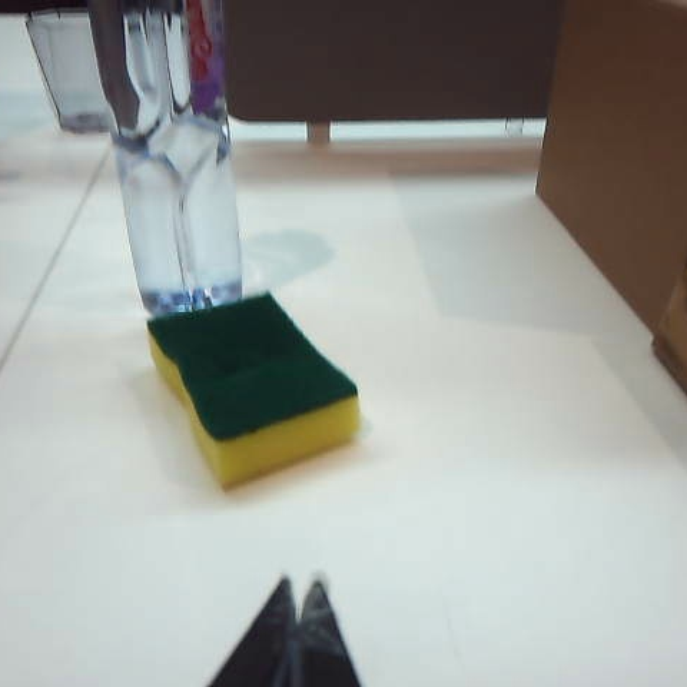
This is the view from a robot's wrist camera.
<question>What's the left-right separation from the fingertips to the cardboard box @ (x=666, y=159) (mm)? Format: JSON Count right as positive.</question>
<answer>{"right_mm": 175}</answer>
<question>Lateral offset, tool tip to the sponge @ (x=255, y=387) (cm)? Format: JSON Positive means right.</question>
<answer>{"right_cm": -4.1}</answer>
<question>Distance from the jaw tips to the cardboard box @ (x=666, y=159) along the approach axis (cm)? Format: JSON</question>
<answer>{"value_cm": 30.6}</answer>
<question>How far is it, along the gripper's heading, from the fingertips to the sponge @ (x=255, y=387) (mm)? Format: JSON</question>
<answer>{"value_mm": 183}</answer>
